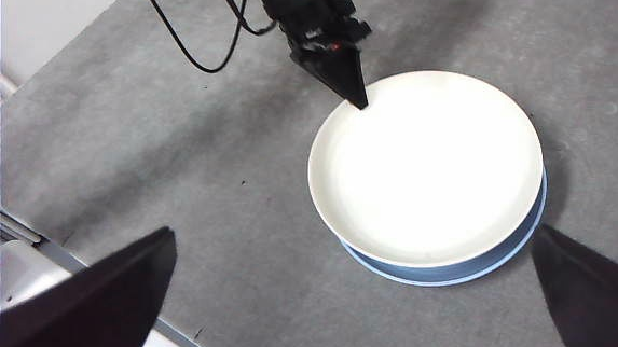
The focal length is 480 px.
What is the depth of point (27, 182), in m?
0.624
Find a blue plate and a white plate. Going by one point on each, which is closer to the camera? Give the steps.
Blue plate: at (518, 245), depth ≈ 39.0 cm
White plate: at (426, 166), depth ≈ 45.7 cm
Depths: 39.0 < 45.7
Closer: blue plate
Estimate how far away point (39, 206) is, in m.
0.593
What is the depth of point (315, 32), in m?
0.427
